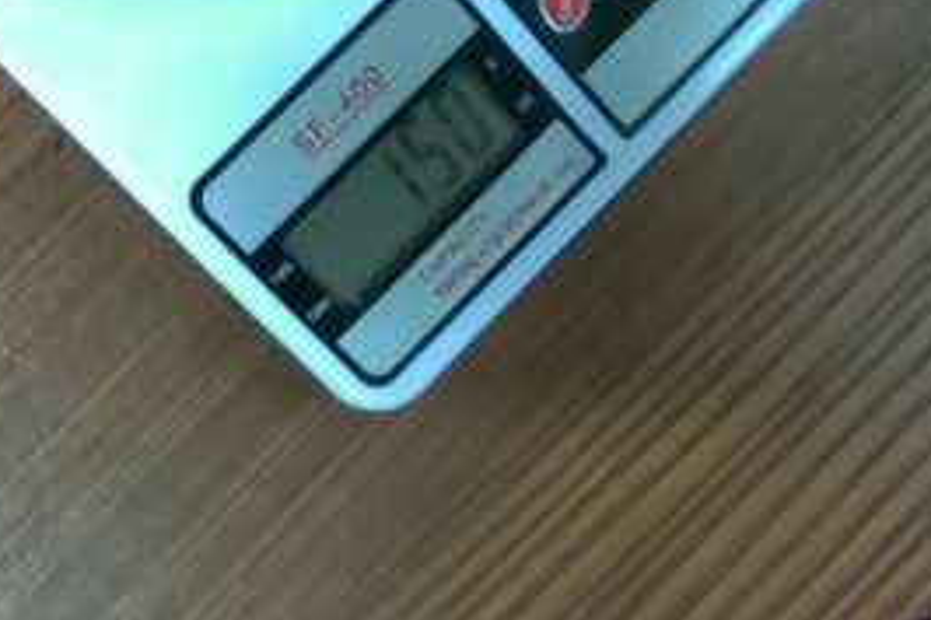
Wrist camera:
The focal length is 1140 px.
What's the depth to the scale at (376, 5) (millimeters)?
Roughly 221 mm from the viewpoint.

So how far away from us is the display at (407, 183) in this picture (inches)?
It's about 8.9 in away.

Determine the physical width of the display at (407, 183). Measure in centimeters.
I'd say 2.1 cm.

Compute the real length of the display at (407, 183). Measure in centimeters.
Looks like 5.1 cm.

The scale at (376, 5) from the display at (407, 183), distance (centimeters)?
Straight line: 3.5 cm.

